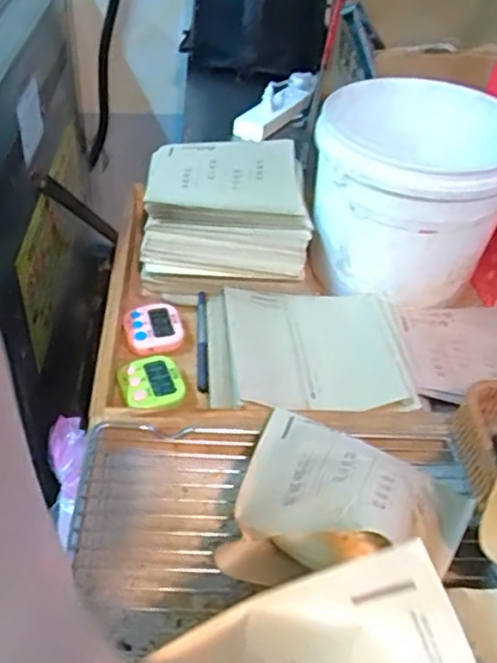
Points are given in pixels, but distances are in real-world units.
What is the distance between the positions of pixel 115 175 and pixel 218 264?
1.221 m

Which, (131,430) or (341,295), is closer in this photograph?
(131,430)

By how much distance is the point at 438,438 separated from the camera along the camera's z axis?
0.557m

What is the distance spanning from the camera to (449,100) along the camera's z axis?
2.467 feet

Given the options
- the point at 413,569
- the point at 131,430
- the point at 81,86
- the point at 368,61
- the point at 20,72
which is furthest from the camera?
the point at 81,86

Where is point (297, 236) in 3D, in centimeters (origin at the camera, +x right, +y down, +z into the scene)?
(5.1, -10.2, 69.5)

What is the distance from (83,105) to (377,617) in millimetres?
1630

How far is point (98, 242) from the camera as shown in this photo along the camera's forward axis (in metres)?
1.932

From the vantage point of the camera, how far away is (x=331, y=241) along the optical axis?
71.9cm

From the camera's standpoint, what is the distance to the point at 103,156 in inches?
70.24

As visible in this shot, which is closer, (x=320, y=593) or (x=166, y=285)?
(x=320, y=593)

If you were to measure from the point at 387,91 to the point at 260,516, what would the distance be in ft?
1.813

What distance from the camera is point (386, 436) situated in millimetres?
552

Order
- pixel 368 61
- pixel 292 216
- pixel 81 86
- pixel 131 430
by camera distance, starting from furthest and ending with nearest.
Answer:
pixel 81 86, pixel 368 61, pixel 292 216, pixel 131 430

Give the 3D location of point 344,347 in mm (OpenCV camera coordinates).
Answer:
(93, 16, 639)

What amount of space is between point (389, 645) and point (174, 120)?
5.353 feet

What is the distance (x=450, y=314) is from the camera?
734 millimetres

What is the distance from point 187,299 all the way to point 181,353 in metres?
0.087

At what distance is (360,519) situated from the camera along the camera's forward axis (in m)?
0.395

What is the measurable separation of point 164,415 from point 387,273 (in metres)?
0.302

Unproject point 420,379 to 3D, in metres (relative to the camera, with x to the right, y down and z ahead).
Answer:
(0.161, 0.045, 0.616)

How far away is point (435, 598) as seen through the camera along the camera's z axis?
27.9 cm

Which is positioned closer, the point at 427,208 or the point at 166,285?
the point at 427,208
